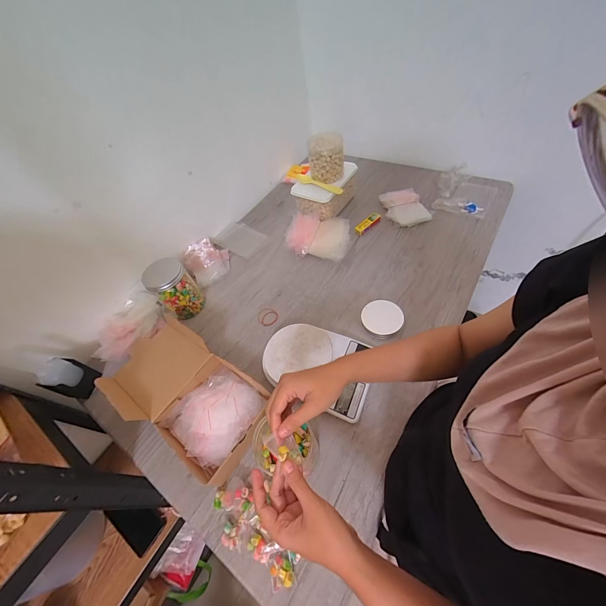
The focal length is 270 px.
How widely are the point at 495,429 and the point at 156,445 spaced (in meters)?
0.561

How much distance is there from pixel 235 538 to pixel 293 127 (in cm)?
80.1

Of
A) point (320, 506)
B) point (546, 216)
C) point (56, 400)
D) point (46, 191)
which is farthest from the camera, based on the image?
point (546, 216)

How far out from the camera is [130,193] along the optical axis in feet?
2.235

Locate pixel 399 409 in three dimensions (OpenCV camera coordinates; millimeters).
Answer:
(177, 194, 504)

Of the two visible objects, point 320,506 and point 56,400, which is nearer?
point 320,506

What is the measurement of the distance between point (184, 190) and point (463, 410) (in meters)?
0.806

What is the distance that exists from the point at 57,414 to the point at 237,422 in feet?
1.638

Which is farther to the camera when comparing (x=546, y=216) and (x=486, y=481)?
(x=546, y=216)

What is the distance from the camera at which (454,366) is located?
37.8 cm

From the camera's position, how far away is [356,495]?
0.437 m

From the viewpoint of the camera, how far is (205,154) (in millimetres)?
666

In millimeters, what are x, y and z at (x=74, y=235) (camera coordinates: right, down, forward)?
(-458, -135, 548)

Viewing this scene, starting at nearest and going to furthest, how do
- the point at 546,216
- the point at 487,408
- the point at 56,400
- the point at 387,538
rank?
the point at 487,408 < the point at 387,538 < the point at 56,400 < the point at 546,216

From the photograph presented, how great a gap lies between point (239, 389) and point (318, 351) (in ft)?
0.566

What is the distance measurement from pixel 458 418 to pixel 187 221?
2.783ft

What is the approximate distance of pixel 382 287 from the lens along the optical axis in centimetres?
67.4

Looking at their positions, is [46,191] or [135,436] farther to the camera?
[135,436]

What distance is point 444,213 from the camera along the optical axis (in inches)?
31.46

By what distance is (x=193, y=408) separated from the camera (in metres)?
0.516

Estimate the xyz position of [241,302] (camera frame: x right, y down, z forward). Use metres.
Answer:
(-0.161, -0.001, 0.718)

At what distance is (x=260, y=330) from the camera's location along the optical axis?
65.0 cm

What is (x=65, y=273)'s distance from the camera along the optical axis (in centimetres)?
57.6
